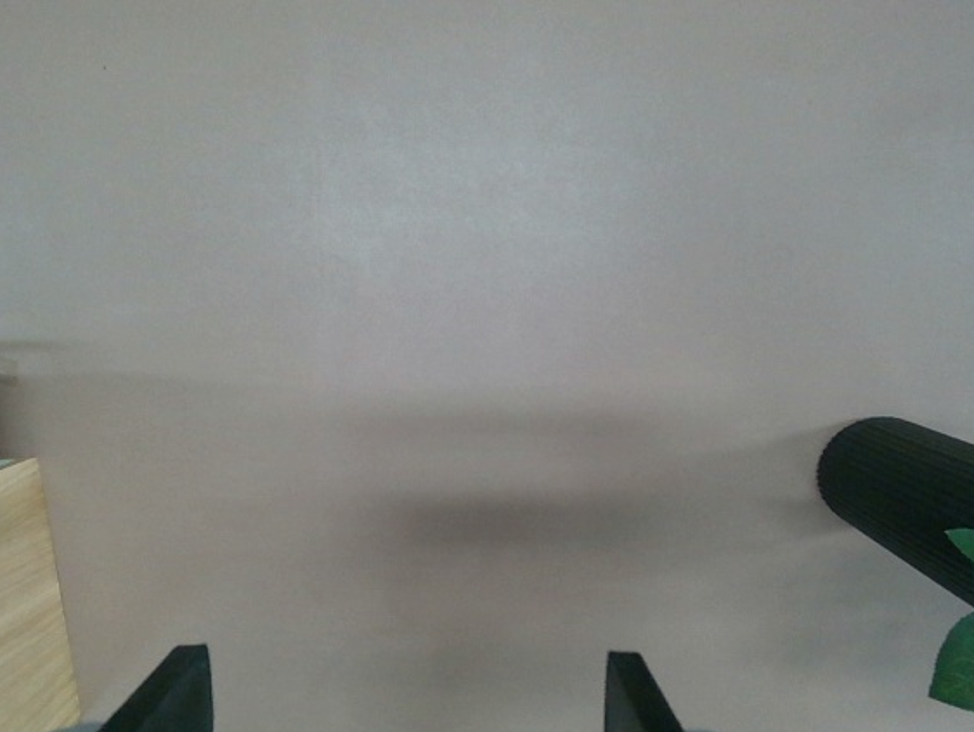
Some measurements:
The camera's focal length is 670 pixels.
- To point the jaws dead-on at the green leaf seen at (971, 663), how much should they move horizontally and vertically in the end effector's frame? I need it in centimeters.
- It's 27.7 cm to the right and 8.7 cm down.
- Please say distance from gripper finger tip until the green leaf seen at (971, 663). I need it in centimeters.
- 33.5 cm away.
